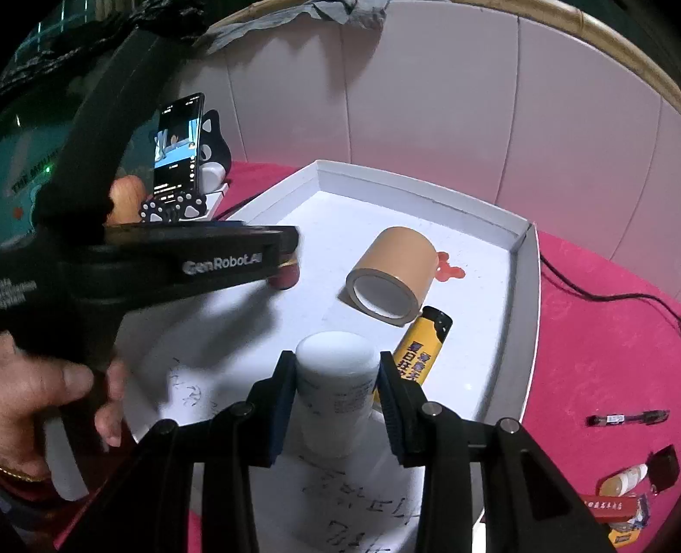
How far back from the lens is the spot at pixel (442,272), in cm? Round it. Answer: roughly 22cm
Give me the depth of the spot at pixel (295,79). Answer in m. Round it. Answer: roughly 0.28m
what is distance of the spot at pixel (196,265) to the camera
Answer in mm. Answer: roughly 73mm
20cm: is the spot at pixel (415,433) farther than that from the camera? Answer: nope
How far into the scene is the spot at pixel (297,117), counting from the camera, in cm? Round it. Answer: roughly 32cm
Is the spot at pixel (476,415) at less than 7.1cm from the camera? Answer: nope
